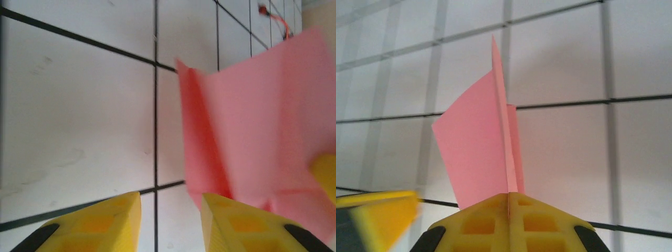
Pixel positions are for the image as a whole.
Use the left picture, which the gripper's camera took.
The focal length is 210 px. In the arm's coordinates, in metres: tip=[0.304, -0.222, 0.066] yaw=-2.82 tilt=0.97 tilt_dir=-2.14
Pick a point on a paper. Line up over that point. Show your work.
Paper: pixel (251, 121)
Going straight down, the gripper lands at: (103, 186)
Error right in the image ~ 0.072 m
Error up in the image ~ 0.042 m
Image right, in the arm's axes = (cos(yaw), sin(yaw)) = (cos(-2.82), sin(-2.82)) = (-0.949, -0.316)
Image up, in the arm's axes = (-sin(yaw), cos(yaw)) = (0.316, -0.949)
Move = error right * image right + error up * image up = 0.072 * (-0.949, -0.316) + 0.042 * (0.316, -0.949) = (-0.055, -0.063) m
Target = tip + move = (0.304, -0.222) + (-0.055, -0.063) = (0.249, -0.285) m
Length of the move = sqrt((-0.055)**2 + (-0.063)**2) = 0.084 m
Already lined up (within 0.02 m)? 0.084 >= 0.02, so no
